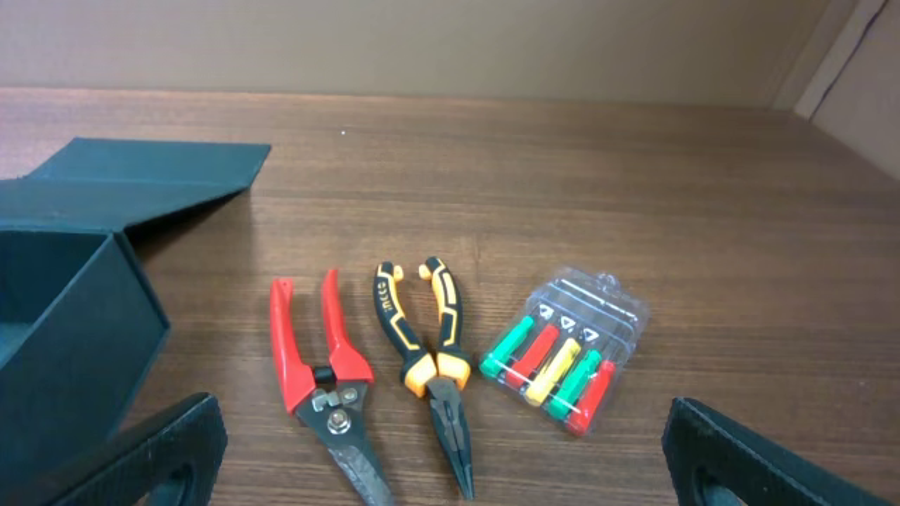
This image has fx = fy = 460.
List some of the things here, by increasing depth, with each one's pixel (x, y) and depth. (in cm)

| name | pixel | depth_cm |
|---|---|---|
| dark teal box | [82, 323] | 21.4 |
| red handled pliers | [329, 399] | 24.5 |
| yellow and black pliers | [442, 377] | 25.6 |
| clear plastic screwdriver case | [568, 345] | 28.6 |

